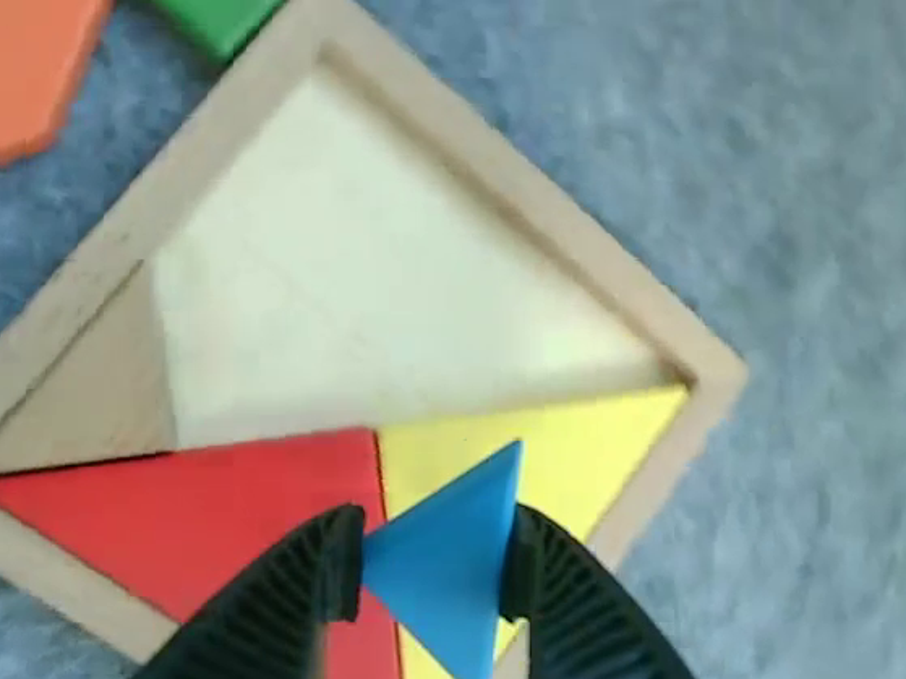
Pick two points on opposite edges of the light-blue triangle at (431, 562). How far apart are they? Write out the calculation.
True size ≈ 2.1 cm
Opposite edges: (363, 552), (501, 573)
Size in pixels = √((501 − 363)² + (573 − 552)²) = 140 px
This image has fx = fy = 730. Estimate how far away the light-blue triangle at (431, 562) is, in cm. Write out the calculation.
Depth = focal length × true size ÷ size in pixels = 730 × 2.1 ÷ 140 = 10.9 cm
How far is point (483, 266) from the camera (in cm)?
15.2
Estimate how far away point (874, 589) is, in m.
0.186
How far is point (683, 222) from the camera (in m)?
0.167
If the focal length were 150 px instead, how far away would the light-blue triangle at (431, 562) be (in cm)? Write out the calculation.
Depth = focal length × true size ÷ size in pixels = 150 × 2.1 ÷ 140 = 2.2 cm
